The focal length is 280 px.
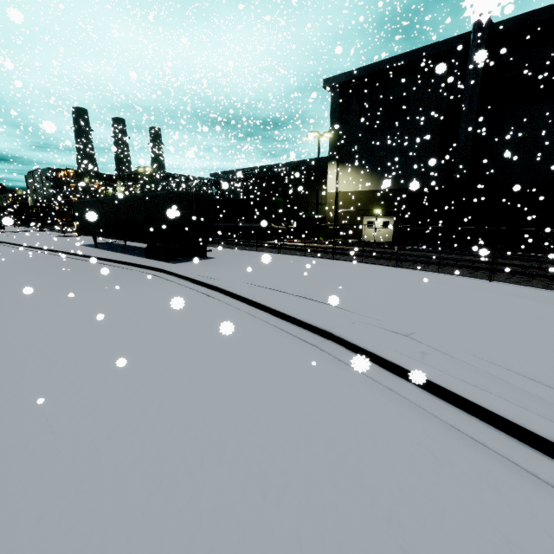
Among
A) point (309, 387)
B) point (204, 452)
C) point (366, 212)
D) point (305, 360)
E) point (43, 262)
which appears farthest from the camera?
point (366, 212)

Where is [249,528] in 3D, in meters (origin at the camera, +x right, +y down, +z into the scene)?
(-0.24, 2.18, 2.40)

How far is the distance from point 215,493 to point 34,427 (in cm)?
267

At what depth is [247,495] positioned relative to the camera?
8.80 feet

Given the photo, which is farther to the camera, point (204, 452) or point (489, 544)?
point (204, 452)

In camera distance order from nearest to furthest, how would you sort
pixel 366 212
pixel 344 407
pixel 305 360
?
pixel 344 407 < pixel 305 360 < pixel 366 212

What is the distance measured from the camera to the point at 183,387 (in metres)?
4.39

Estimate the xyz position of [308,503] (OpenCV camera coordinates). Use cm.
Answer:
(30, 213, 261)

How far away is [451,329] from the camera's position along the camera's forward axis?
5984 mm

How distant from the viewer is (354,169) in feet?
92.1

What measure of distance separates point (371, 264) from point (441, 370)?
11037 millimetres

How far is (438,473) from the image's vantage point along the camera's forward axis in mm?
2904

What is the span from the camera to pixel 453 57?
846 inches

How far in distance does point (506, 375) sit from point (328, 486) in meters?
3.32

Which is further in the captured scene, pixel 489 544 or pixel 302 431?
pixel 302 431

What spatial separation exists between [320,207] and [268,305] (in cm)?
2765

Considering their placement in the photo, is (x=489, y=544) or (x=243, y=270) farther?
(x=243, y=270)

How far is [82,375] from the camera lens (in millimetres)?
4727

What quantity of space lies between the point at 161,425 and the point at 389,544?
109 inches

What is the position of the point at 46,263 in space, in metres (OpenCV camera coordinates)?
(-13.46, -0.78, 16.16)

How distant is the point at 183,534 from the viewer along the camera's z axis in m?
2.35

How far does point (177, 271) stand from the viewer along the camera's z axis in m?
12.3

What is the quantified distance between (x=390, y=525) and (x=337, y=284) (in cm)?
788
